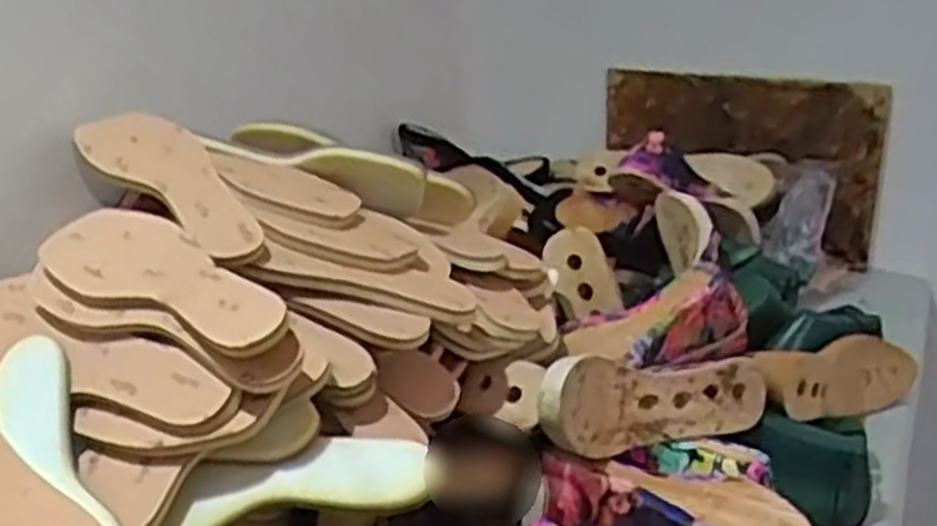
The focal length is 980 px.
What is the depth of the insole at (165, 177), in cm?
79.6
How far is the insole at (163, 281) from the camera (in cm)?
68.9
